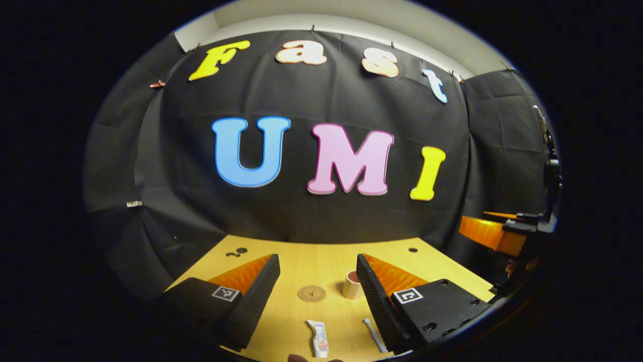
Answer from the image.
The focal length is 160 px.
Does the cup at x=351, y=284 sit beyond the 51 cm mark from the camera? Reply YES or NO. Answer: NO
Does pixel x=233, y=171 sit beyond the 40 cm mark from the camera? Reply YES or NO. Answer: YES
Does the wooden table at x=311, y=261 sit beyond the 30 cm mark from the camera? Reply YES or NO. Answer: YES
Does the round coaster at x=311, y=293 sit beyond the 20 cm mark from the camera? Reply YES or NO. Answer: YES
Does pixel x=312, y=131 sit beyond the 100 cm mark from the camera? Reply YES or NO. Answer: NO
